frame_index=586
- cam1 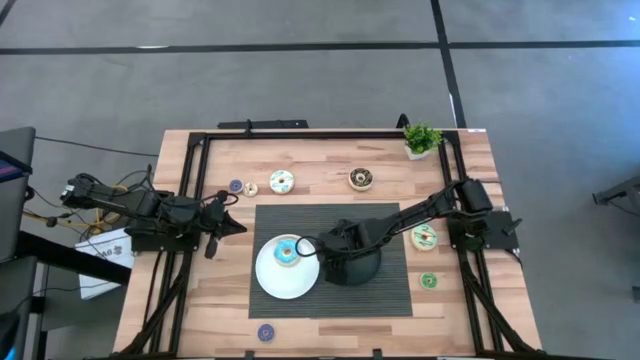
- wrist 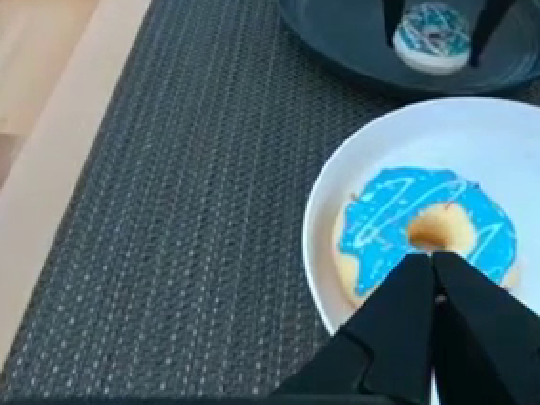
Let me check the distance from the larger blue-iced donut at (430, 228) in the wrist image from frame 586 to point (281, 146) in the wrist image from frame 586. Measured point to point, the larger blue-iced donut at (430, 228) in the wrist image from frame 586 and point (281, 146) in the wrist image from frame 586 are 10.4 centimetres apart.
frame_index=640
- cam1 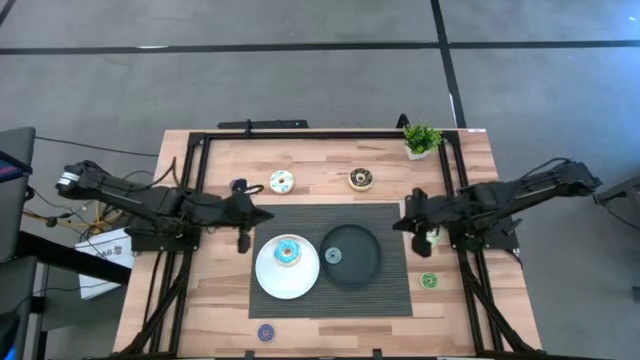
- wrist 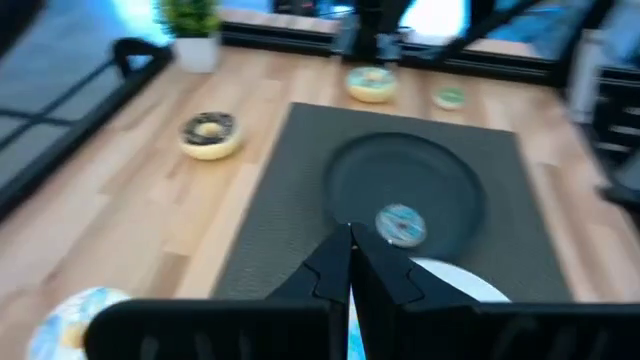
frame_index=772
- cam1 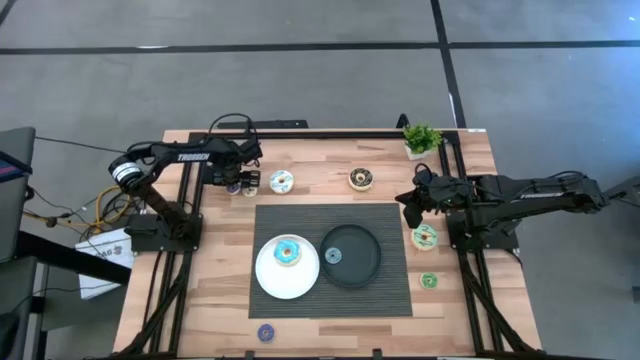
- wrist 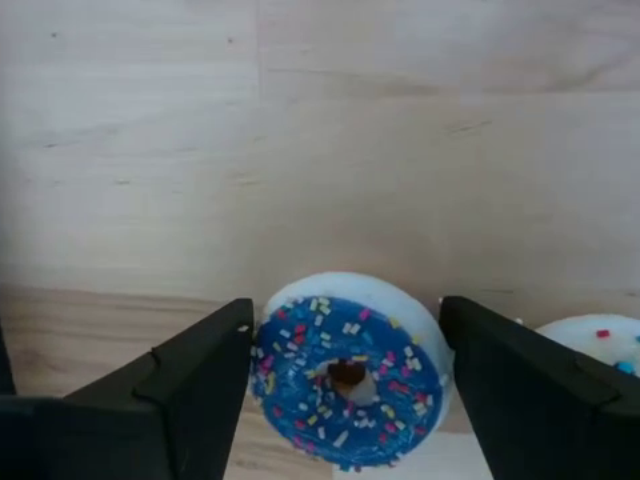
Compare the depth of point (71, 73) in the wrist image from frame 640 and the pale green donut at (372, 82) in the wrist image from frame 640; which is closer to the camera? Measured from the camera, the closer of point (71, 73) in the wrist image from frame 640 and the pale green donut at (372, 82) in the wrist image from frame 640 is the pale green donut at (372, 82) in the wrist image from frame 640.
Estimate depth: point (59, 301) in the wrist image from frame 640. By my estimate, point (59, 301) in the wrist image from frame 640 is 30.2 centimetres from the camera.
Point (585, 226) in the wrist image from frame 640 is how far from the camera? From where the picture was taken, point (585, 226) in the wrist image from frame 640 is about 38.8 centimetres away.
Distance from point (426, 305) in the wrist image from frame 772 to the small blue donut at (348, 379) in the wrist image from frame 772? Straight-line distance, the small blue donut at (348, 379) in the wrist image from frame 772 to point (426, 305) in the wrist image from frame 772: 2.5 centimetres.
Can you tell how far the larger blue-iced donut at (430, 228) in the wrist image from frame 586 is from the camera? The larger blue-iced donut at (430, 228) in the wrist image from frame 586 appears at a camera distance of 26.5 centimetres.
